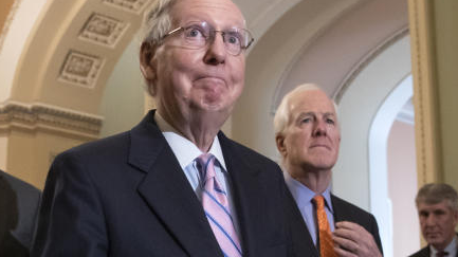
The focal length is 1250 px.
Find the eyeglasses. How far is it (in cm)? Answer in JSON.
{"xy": [207, 34], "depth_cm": 224.3}
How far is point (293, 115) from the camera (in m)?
3.53
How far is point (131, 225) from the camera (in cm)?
208.0
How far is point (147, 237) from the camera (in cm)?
207.5
